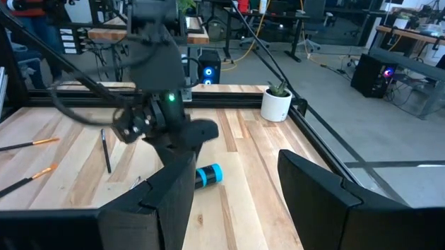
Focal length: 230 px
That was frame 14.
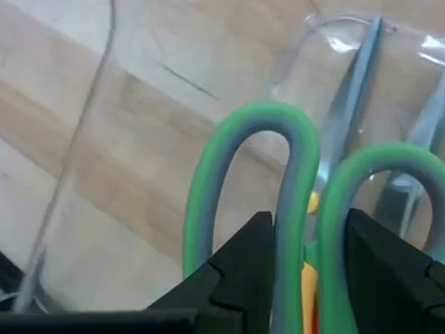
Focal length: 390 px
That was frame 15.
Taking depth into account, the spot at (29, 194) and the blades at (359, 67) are 209 millimeters apart.
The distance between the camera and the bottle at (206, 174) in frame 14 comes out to 397 millimeters.
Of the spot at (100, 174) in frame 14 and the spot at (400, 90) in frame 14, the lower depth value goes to the spot at (100, 174) in frame 14.
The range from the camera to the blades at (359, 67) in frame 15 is 157 millimeters.
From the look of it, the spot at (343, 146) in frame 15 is 161 millimeters from the camera.
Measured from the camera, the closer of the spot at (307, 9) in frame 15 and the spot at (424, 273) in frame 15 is the spot at (424, 273) in frame 15.
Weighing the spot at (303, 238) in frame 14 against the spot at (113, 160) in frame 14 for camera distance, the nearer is the spot at (303, 238) in frame 14.
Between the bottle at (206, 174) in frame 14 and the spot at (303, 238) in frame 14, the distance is 321 millimeters.
